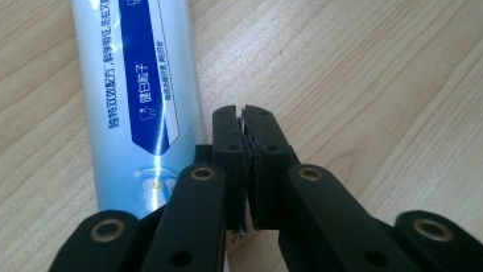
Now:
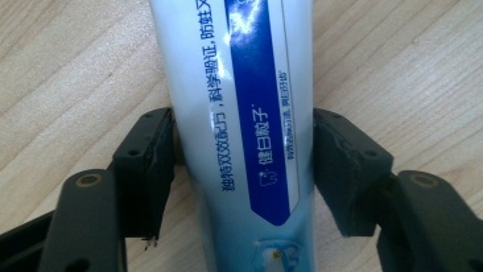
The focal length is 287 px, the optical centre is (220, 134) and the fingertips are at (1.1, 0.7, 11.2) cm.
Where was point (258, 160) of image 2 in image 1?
[139, 99]
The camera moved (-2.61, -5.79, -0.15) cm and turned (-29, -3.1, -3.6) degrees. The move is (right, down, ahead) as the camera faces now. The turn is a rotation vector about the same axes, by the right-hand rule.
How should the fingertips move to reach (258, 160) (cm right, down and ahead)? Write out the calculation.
Same point in image 1: (139, 99)
Lens distortion: small
Corrected for the turn = (139, 99) rotated by (29, 3.1, 3.6) degrees = (147, -78)
Shift in y = -78 - 160 = -238 px
Pixels from centre = -78 - 134 = -212 px
Depth = (focal length * move down - pixels from centre * move ahead) / shift = (287 * (-5.79) - (-212) * (-0.15)) / (-238) = (-1661.73 - 31.8) / (-238) = -1693.53 / (-238) = 7.1 cm
Right of the camera = (x - centre x) * depth / focal length = (258 - 220) * 7.1 / 287 = 0.9 cm
Down from the camera = (y - centre y) * depth / focal length = (160 - 134) * 7.1 / 287 = 0.6 cm
Offset = (right, down, depth) - fingertips = (0.9, 0.6, 7.1) - (1.1, 0.7, 11.2) = (-0.2, -0.1, -4.1) cm
Between the fingers? maybe
